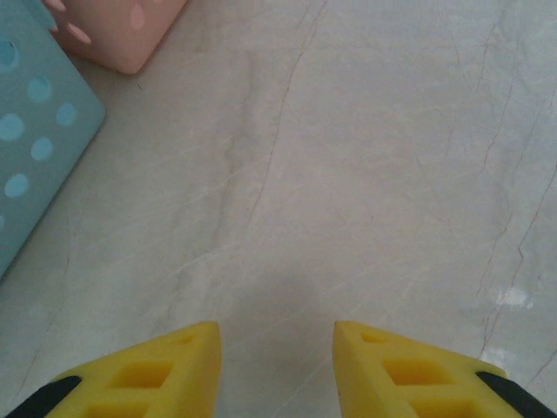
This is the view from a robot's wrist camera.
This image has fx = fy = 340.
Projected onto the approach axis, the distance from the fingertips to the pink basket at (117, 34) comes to 7.1 centimeters.
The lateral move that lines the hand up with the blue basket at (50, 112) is 7.5 centimeters to the left.
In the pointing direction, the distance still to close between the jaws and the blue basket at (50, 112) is 4.7 centimeters.
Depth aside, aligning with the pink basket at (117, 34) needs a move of 5.8 centimeters to the left and 7.6 centimeters up.
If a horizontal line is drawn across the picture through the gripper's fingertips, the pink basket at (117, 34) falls above it.
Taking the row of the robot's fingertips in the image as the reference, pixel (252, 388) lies below it.
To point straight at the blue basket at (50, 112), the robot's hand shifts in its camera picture up.
